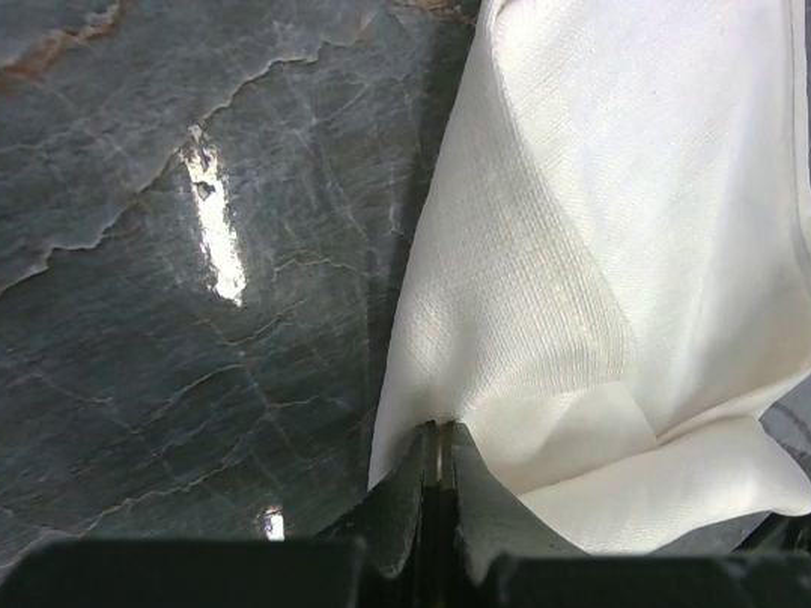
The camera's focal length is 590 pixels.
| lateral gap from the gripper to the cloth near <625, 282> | Right 5.8 cm. |
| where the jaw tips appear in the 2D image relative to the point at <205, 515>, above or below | Above. |
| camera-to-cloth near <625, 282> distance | 18.7 cm. |
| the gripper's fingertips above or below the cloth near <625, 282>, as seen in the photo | Below. |
